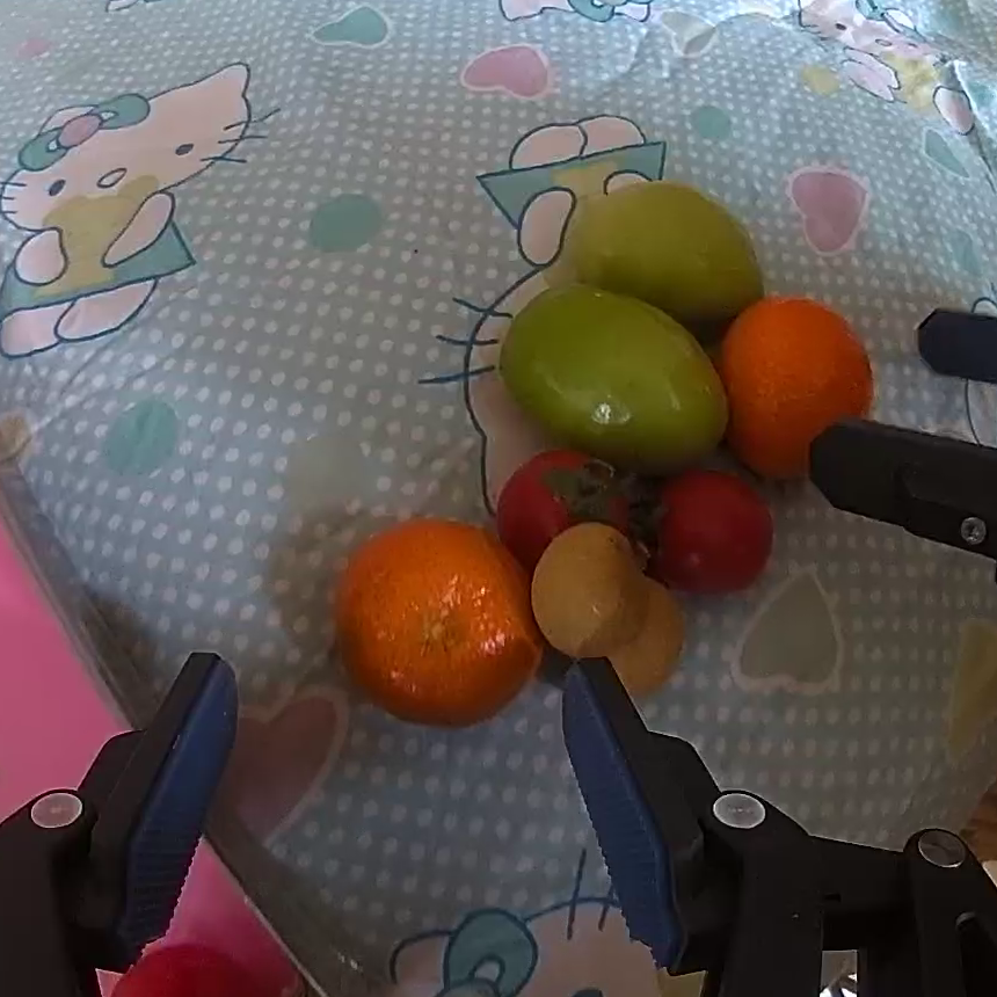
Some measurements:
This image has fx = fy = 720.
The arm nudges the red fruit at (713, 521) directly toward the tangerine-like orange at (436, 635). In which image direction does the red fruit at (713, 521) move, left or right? Left.
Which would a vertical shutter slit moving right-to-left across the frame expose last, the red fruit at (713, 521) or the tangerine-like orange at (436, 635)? The tangerine-like orange.
